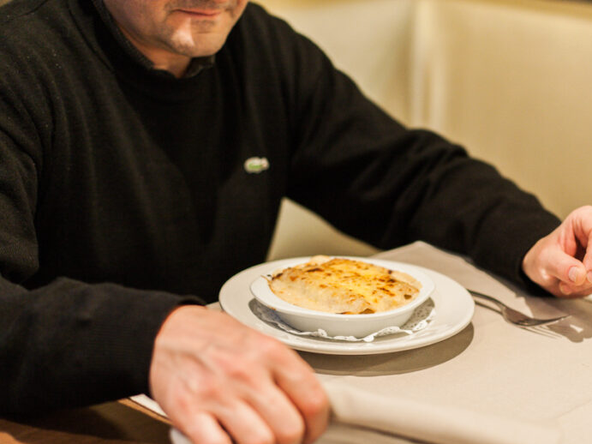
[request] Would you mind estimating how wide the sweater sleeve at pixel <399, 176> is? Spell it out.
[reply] one hundred fifty-one millimetres
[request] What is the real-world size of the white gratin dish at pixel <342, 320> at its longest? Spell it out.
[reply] one hundred forty-eight millimetres
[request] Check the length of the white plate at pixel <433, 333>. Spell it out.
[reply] two hundred twenty-two millimetres
